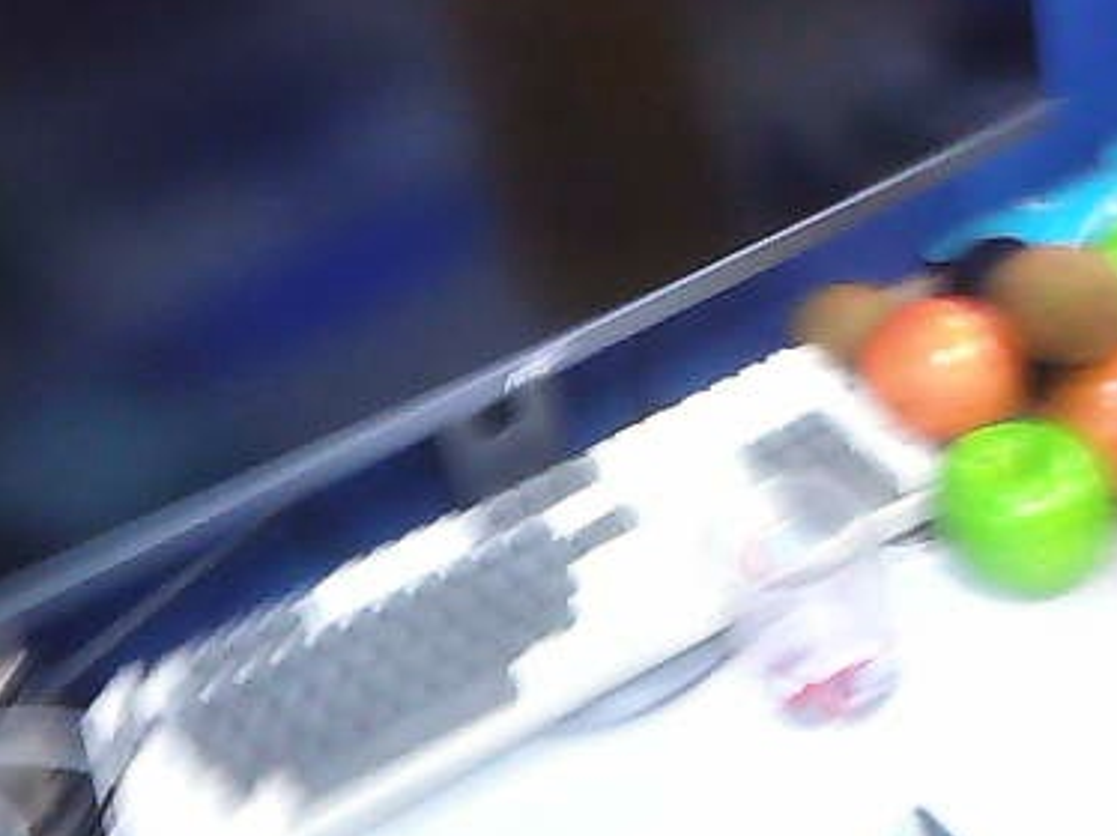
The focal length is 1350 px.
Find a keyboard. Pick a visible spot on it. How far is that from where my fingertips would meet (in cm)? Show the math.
Where the fingertips would meet: pixel (364, 824), depth: about 9.5 cm
Keyboard: pixel (288, 727), depth: about 65.0 cm
Ahead = object depth - fingertip depth = 65.0 - 9.5 = 55.5 cm
Right of the fingertips: about -9.1 cm
Down from the fingertips: about 17.6 cm
Distance = sqrt(ahead^2 + right^2 + down^2) = sqrt(55.5^2 + (-9.1)^2 + 17.6^2) = 58.9 cm
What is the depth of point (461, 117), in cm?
55.9
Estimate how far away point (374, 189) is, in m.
0.556
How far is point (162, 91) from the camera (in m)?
0.506
